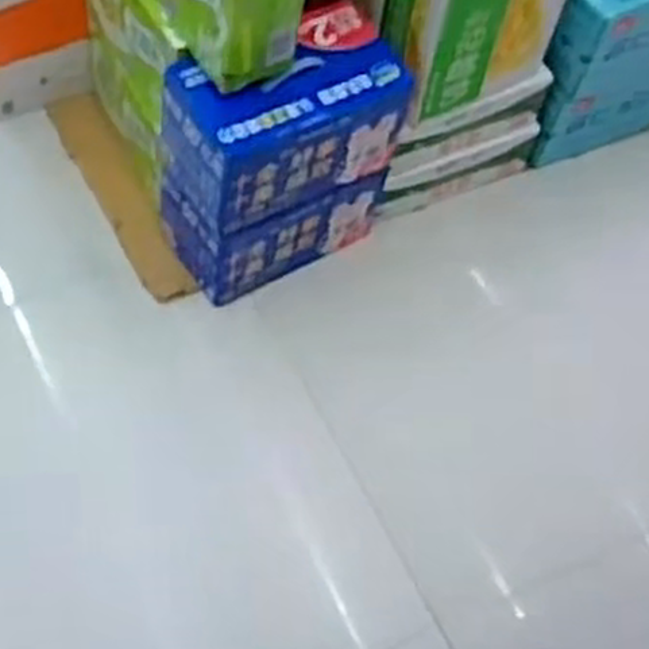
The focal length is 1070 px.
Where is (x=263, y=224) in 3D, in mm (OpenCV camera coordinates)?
(-96, -151, 1659)

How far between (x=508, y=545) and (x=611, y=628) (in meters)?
0.274

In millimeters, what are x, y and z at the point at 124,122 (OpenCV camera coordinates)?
(-347, -348, 1860)

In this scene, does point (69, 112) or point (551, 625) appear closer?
point (69, 112)

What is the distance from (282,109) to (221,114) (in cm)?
8.4

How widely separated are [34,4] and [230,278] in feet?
1.846

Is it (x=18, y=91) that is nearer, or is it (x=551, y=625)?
(x=18, y=91)

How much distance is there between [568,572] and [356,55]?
127.1 cm

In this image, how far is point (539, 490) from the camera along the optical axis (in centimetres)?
235.6

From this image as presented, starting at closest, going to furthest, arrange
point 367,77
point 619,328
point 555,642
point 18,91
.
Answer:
1. point 367,77
2. point 18,91
3. point 619,328
4. point 555,642

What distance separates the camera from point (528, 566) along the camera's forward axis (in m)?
2.399

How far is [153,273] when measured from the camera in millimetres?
1759

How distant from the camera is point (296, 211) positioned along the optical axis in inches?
66.34

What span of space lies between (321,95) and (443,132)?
30.0 centimetres

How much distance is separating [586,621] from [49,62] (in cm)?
157.5

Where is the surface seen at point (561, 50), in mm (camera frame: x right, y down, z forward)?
(360, -420, 1783)

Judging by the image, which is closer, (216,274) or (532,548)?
(216,274)

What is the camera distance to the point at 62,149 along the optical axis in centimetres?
196.1

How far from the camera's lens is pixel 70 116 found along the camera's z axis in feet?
6.378

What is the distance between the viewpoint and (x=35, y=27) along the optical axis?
181.6 cm

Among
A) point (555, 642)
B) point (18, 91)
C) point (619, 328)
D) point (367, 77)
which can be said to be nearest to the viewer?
point (367, 77)

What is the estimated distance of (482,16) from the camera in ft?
5.330

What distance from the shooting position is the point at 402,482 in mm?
2463
